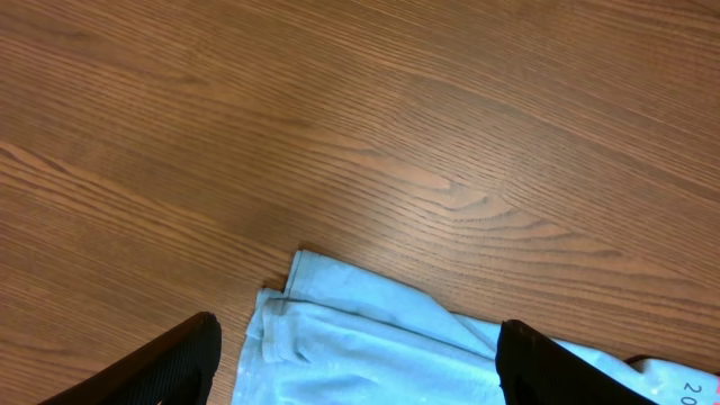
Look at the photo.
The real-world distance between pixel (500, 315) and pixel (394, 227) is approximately 5 inches.
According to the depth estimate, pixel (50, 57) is 13 inches from the camera.
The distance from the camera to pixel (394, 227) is 14 inches.
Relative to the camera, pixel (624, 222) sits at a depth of 14 inches.
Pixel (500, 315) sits 14 inches from the camera.
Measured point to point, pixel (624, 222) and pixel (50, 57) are 23 inches apart.
